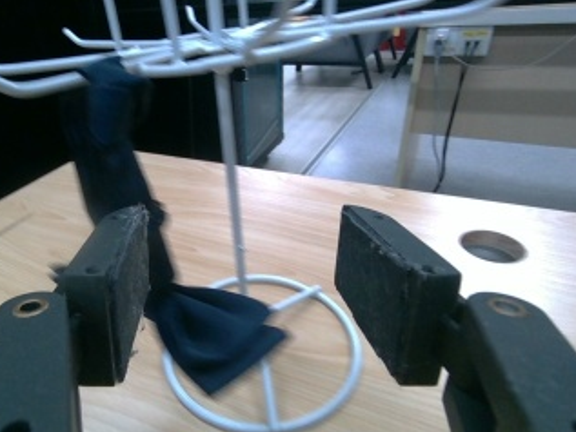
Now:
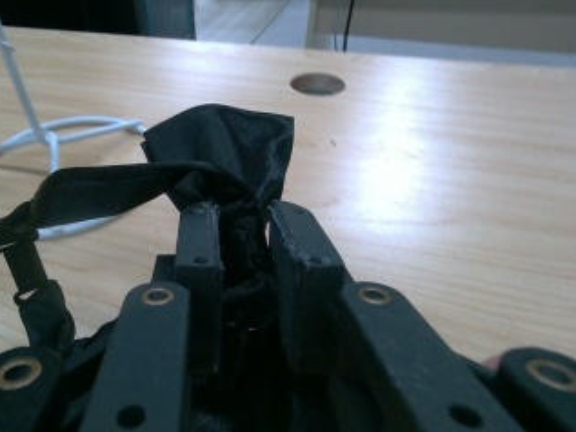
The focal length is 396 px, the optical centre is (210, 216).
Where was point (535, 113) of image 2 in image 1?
out of view
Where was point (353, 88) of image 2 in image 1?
[539, 254]
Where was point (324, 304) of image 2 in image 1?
on the gripper
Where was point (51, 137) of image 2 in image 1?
hidden
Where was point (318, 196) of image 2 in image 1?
hidden
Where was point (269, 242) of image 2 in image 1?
out of view
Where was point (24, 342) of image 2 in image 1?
out of view
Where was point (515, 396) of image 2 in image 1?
on the gripper
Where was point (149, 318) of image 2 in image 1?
on the gripper
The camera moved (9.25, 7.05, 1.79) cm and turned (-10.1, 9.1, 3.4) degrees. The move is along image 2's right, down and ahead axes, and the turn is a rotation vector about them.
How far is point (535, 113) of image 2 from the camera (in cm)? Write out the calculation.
Match in image 1: out of view, so can't triangulate
Estimated depth ≈ 30.5 cm
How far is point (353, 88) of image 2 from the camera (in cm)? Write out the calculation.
Match in image 1: (539, 254)
Lens distortion: small
Without the rotation = (539, 254) rotated by (10.1, -9.1, -3.4) degrees = (445, 168)
Shift in x = 445 - 353 = 92 px
Pixels from centre = 445 - 210 = 235 px
Depth = (focal length * move right - pixels from centre * move ahead) / shift = (396 * 9.25 - 235 * 1.79) / 92 = (3663 - 420.65) / 92 = 3242.35 / 92 = 35.2 cm
